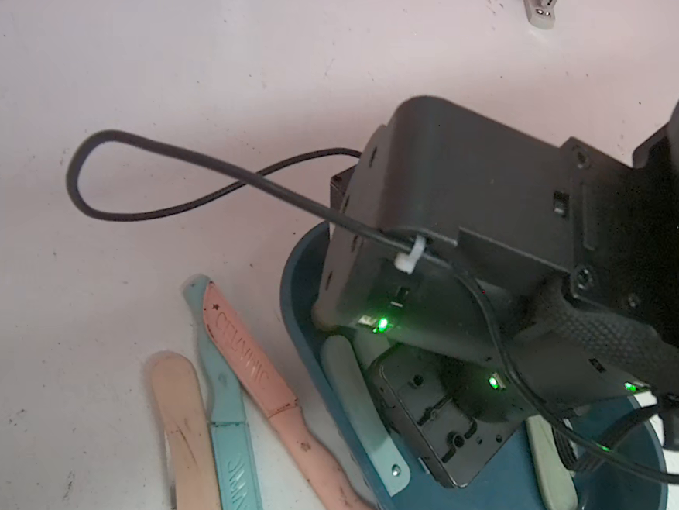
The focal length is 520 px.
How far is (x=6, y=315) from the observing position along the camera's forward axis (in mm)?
327

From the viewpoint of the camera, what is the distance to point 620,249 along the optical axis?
4.81 inches

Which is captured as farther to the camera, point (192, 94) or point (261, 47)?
point (261, 47)

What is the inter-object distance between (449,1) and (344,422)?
0.41 m

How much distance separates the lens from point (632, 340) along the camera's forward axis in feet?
0.37

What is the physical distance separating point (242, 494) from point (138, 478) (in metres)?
0.05

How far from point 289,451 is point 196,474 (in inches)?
1.85

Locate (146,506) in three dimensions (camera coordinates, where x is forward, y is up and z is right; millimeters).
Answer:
(293, -121, -94)

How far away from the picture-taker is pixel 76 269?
343 mm

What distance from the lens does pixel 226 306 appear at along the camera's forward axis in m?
0.33

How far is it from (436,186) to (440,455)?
0.15 meters

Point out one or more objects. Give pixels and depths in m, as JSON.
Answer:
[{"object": "folded pink knife", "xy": [186, 442], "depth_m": 0.301}, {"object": "teal knife", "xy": [235, 481], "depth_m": 0.296}, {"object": "opened pink knife", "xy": [289, 411], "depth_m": 0.310}]

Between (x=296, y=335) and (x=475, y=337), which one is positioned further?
(x=296, y=335)

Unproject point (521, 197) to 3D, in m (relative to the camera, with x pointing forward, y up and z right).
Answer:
(0.124, 0.014, 0.046)

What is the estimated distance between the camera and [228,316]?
32.8cm

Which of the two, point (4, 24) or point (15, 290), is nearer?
point (15, 290)

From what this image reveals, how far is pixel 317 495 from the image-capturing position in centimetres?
30.1

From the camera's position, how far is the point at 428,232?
0.12m
